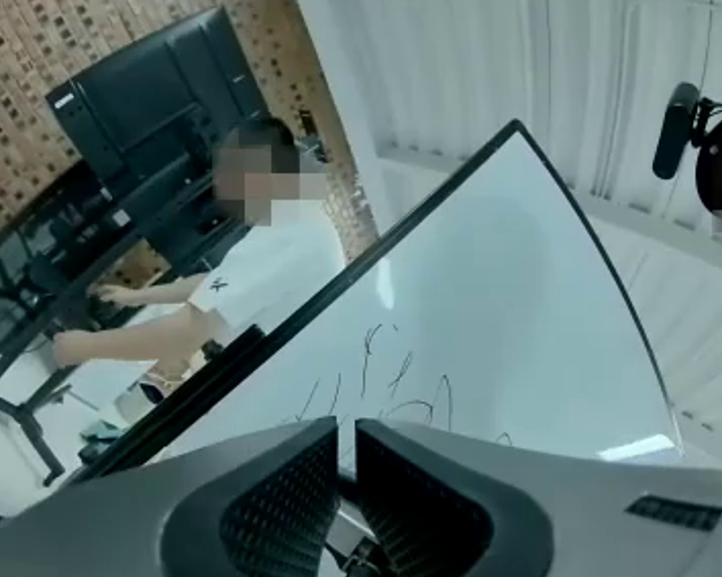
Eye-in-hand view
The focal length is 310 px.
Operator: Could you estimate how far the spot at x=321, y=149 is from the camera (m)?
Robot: 1.286 m
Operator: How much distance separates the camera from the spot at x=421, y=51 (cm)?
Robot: 164.3 cm
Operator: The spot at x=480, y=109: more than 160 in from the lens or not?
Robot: nope
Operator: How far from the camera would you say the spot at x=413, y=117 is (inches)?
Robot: 83.9 in
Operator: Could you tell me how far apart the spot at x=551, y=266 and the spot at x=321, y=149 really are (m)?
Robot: 1.122 m
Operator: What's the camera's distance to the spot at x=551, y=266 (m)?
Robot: 0.471 m
